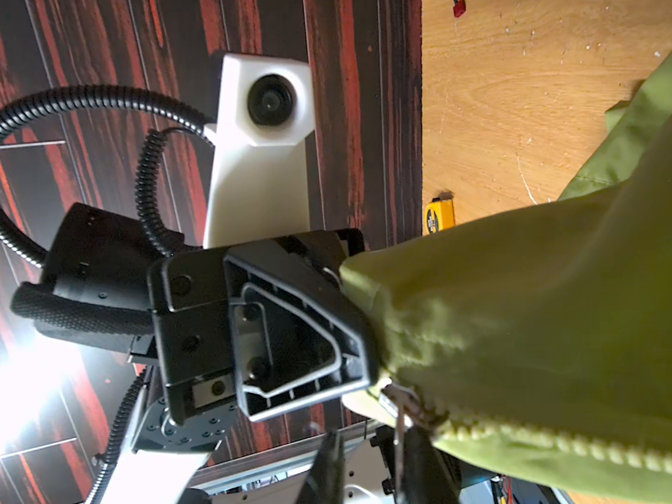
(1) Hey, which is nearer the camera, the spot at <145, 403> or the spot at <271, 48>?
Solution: the spot at <145, 403>
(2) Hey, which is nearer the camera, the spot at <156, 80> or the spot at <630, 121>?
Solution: the spot at <630, 121>
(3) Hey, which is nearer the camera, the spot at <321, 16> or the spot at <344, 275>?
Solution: the spot at <344, 275>
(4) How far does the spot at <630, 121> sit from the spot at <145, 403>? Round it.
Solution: around 0.34 m
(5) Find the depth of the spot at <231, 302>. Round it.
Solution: around 0.16 m
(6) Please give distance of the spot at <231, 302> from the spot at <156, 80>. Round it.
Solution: around 0.50 m
